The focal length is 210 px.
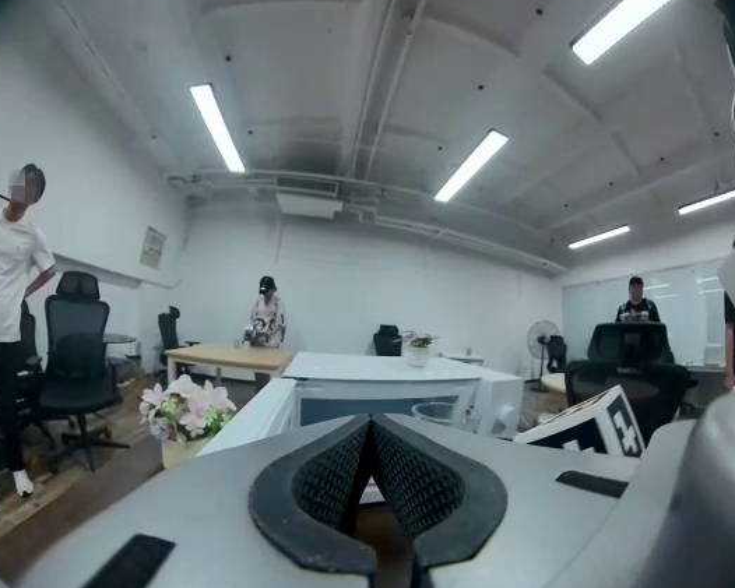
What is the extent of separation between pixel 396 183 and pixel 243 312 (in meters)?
3.550

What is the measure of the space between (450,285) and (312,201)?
114.84 inches

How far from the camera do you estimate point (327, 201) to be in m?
3.151

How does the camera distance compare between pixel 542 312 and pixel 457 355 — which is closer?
pixel 457 355

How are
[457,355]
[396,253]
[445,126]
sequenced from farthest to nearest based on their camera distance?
[396,253] → [457,355] → [445,126]

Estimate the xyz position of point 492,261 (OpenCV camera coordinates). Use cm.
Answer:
(271.9, -73.5, 425.2)

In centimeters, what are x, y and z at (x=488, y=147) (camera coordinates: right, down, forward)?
(119.8, -148.9, 175.1)

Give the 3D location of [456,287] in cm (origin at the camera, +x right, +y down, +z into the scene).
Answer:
(174.9, -15.3, 402.0)

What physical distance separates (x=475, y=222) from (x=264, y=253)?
4267 millimetres

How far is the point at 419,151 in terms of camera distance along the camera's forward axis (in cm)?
290.0

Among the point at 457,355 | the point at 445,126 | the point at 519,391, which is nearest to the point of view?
the point at 519,391

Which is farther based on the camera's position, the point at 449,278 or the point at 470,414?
the point at 449,278

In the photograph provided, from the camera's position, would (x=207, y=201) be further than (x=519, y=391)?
Yes

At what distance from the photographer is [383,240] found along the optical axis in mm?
3898

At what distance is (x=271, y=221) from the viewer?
360.3 cm

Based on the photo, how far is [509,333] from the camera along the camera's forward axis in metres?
4.115

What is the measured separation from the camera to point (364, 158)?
3.032m

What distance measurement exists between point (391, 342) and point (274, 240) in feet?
8.868

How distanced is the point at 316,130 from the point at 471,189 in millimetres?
2871

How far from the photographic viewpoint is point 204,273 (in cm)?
327.7

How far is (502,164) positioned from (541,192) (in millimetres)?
1196

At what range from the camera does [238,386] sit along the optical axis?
2874 millimetres

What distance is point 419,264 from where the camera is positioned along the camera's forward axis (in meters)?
3.953
